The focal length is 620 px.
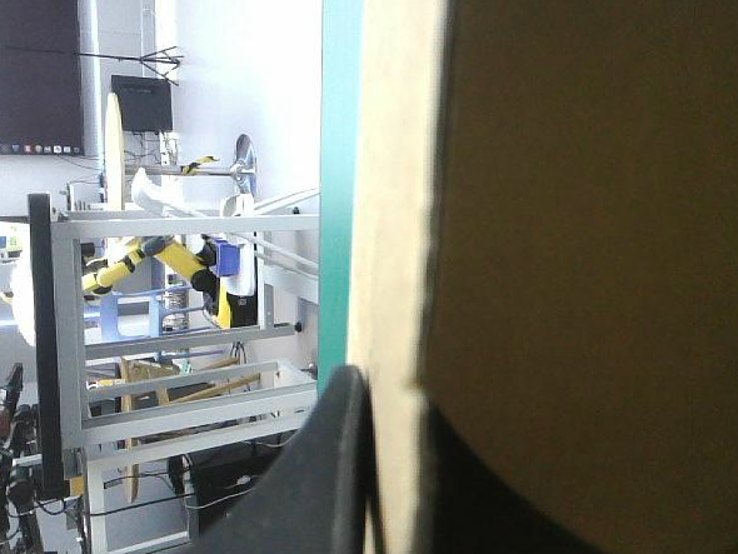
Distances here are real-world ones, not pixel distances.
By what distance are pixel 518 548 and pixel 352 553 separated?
17 millimetres

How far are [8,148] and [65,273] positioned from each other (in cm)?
289.7

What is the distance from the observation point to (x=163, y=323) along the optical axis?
372.1 centimetres

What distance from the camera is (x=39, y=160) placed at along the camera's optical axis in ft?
13.012

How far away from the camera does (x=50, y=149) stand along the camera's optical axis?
399.1cm

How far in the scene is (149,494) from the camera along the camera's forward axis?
257.5 cm

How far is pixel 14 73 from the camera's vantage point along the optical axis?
3.857 meters

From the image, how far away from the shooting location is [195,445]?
2.128 metres

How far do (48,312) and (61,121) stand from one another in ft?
9.803

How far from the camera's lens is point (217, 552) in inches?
2.53

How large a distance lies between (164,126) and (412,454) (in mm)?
4490

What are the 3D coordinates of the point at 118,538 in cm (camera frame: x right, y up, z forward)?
(-99.0, -103.1, 252.4)

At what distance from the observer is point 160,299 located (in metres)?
3.689

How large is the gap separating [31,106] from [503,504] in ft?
14.933

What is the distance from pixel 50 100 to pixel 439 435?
4540mm

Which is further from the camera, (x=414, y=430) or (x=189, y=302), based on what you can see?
(x=189, y=302)

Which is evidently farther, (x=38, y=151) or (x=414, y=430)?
(x=38, y=151)

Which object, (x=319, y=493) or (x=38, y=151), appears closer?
(x=319, y=493)

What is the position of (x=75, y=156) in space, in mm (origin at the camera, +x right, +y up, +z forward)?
(-1926, 792, 4058)

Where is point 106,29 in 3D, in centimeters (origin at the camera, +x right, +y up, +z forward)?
(-173.5, 164.5, 405.4)

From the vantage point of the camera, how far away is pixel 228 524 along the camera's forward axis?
0.229ft
